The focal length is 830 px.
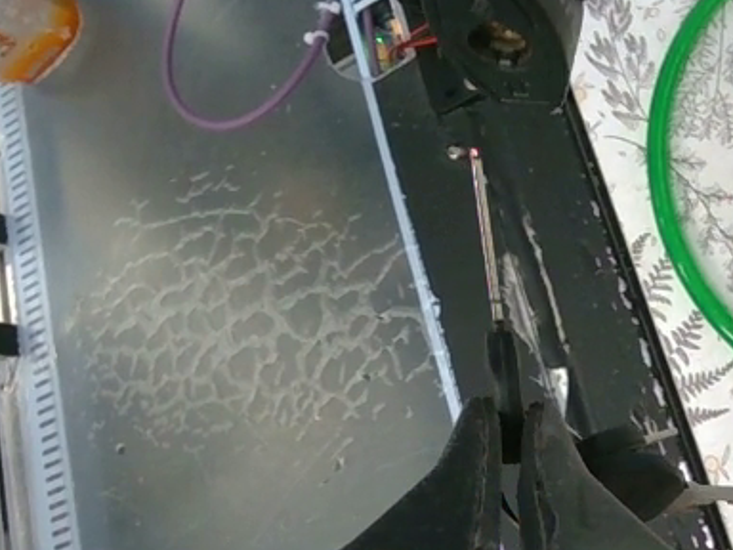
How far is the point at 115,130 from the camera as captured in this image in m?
0.735

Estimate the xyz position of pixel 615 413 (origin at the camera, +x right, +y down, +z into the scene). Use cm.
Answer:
(14.1, 7.8, 44.9)

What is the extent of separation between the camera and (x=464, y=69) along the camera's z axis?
0.159 m

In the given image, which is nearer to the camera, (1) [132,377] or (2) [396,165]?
(2) [396,165]

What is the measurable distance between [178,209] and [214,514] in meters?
0.234

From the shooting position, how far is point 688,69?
46.3 cm

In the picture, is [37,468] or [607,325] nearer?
[607,325]

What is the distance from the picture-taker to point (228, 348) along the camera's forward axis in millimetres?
619

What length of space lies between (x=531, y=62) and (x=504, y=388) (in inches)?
2.39

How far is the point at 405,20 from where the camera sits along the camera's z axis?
0.582m

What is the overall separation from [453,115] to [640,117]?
0.417 feet

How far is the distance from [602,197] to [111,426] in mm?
415

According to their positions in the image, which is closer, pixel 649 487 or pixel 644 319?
pixel 649 487

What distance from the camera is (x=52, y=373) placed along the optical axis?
722 mm

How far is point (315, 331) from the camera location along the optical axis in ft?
1.892

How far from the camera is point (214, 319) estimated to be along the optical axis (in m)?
0.632

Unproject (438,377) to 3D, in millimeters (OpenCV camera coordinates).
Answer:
(46, 64, 516)

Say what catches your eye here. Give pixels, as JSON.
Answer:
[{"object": "green cable", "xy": [661, 186]}]
